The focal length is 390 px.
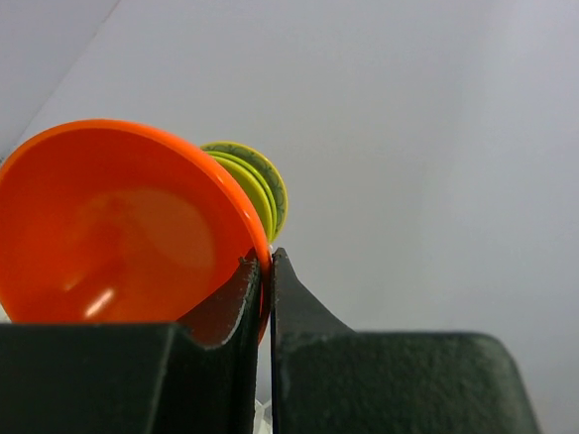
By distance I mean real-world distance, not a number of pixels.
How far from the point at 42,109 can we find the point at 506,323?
79.5cm

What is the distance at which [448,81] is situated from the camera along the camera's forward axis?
520 mm

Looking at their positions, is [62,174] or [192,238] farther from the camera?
[192,238]

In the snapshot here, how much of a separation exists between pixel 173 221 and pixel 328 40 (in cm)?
44.3

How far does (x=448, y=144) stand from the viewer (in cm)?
54.0

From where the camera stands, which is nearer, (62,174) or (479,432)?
(479,432)

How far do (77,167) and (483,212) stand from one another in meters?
0.544

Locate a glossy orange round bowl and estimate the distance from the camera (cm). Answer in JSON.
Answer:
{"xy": [111, 229], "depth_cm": 17.6}

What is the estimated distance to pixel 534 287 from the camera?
578mm

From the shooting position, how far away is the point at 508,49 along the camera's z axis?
495 mm

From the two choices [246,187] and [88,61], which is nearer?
[246,187]

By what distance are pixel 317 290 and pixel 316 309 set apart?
0.545 metres

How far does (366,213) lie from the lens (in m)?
0.583

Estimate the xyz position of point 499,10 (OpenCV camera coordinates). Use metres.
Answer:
(0.268, -0.264, 0.487)

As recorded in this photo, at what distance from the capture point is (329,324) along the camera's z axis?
80 millimetres

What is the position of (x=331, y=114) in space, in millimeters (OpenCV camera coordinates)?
(60, -147, 553)

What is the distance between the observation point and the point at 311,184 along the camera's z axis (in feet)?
1.911

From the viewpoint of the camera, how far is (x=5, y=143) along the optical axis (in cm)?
58.7
